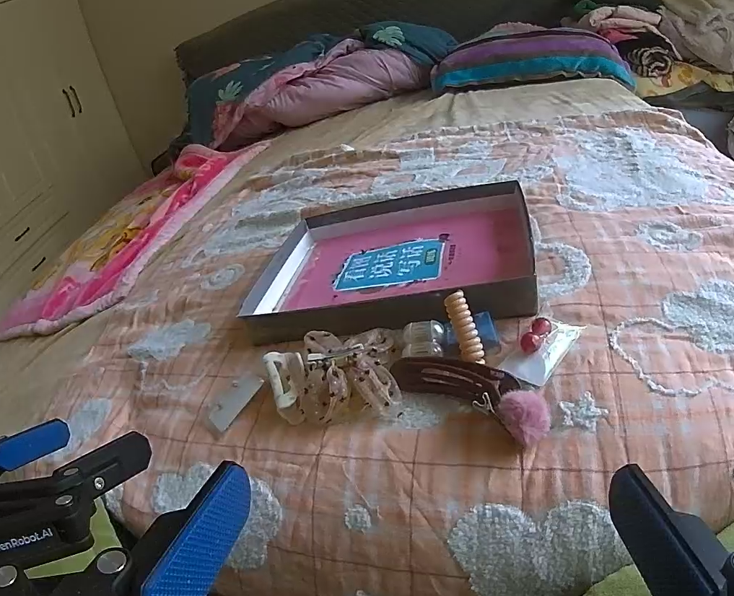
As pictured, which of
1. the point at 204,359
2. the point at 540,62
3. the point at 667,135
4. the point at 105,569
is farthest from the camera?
the point at 540,62

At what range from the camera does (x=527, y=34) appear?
3.880 feet

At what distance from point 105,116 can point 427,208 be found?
9.699 ft

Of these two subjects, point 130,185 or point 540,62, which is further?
point 130,185

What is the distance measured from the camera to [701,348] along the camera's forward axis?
0.940ft

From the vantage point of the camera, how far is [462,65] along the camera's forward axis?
49.10 inches

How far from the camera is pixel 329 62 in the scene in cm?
146.1

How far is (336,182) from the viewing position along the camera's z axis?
2.709ft

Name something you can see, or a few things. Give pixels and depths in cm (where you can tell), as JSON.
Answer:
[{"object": "dotted sheer scrunchie", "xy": [347, 376], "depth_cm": 35.5}, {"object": "brown barrette", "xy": [455, 376], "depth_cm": 33.6}, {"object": "orange spiral tie", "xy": [462, 325]}, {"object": "grey card", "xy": [232, 408], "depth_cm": 39.8}, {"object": "shallow grey box", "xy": [390, 311], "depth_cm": 40.5}, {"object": "pink pompom", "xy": [524, 419], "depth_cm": 27.1}]

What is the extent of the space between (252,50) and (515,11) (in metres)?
1.371

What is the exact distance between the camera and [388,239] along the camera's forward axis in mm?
573

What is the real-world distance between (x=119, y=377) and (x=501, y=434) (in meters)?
0.491

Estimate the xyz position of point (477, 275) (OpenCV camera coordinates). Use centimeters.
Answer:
(11.3, -2.4, 44.5)

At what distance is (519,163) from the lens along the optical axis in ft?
2.230

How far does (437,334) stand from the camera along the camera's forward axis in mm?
373

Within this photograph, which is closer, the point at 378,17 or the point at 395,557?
the point at 395,557

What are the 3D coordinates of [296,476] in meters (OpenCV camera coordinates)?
(-0.059, 0.138, 0.326)

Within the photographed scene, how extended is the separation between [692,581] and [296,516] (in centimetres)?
30.2
